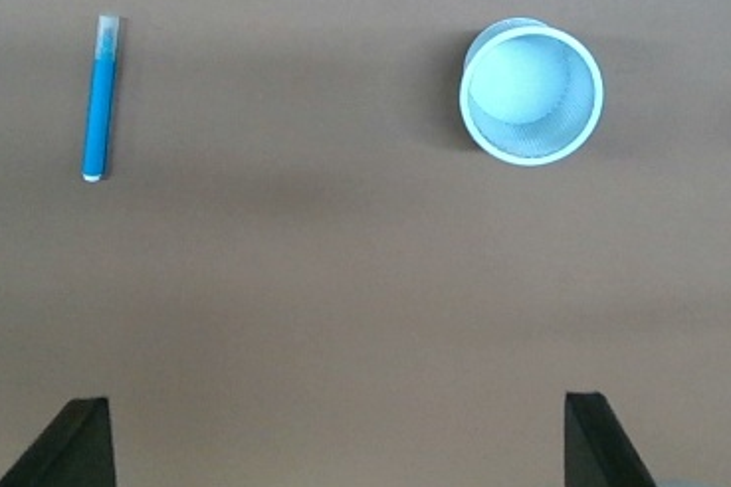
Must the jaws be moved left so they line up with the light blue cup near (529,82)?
Nope.
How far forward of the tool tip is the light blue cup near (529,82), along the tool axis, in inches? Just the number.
16.2
